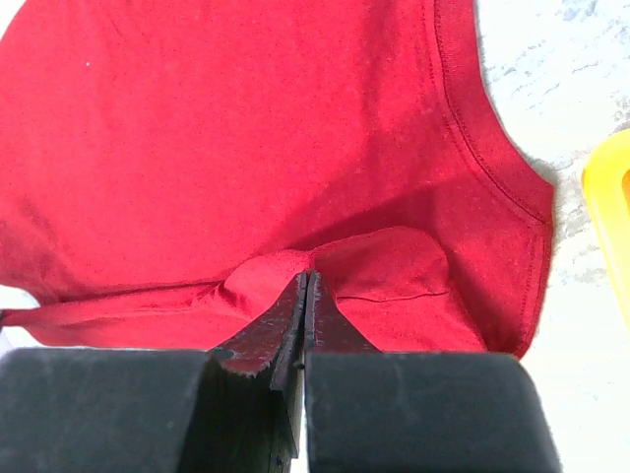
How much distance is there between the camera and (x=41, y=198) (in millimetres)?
455

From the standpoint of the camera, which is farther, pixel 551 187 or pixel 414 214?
pixel 414 214

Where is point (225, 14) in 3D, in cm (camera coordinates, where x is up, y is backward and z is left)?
(15.1, -26.3, 6.7)

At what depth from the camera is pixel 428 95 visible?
221 millimetres

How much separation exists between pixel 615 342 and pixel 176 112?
34.3 centimetres

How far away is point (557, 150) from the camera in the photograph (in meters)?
0.201

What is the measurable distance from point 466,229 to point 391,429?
8.83 inches

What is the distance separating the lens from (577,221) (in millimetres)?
208

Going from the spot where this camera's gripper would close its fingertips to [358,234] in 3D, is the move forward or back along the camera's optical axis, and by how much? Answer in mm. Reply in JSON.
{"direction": "forward", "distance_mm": 123}

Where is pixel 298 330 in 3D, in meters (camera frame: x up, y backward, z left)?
(-0.024, -0.097, 0.006)

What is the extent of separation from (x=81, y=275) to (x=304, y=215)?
0.338m

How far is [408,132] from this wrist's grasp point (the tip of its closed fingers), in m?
0.130

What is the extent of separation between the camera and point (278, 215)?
30.1cm

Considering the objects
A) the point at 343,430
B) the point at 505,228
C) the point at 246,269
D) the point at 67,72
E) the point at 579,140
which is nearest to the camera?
the point at 343,430

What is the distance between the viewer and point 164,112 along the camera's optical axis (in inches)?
12.59

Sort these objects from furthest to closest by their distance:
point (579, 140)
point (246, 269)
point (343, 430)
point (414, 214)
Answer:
point (246, 269), point (414, 214), point (579, 140), point (343, 430)

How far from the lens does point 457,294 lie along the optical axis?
9.86 inches

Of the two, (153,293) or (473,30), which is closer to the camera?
(473,30)

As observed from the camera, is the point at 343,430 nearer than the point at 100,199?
Yes

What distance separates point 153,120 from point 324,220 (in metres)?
0.177

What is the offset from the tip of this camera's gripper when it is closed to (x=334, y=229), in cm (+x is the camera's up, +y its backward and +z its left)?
(2.2, -13.1, -1.3)

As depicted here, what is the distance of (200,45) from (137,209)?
177 millimetres

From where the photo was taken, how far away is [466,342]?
0.835 ft

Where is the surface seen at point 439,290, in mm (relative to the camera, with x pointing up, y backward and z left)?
(-36, -249, -75)

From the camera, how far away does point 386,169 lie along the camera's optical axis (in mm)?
248

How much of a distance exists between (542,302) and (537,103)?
0.115 meters

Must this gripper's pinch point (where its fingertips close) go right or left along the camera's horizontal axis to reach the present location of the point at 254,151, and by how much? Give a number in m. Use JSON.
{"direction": "left", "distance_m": 0.046}
